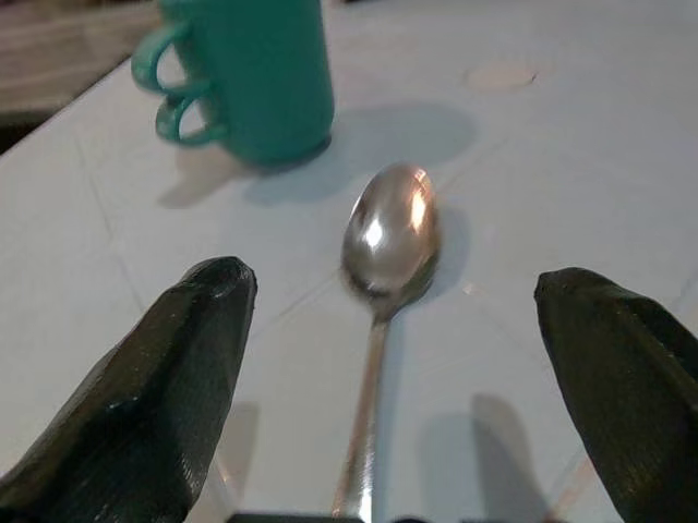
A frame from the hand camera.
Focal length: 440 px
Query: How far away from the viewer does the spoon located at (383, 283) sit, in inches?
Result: 6.4
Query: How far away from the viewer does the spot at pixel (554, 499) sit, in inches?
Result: 4.5
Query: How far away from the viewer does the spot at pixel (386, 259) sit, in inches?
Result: 6.5
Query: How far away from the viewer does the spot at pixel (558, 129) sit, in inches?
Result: 9.7
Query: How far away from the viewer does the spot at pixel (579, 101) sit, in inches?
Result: 10.5
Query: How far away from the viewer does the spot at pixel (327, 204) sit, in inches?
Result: 8.6
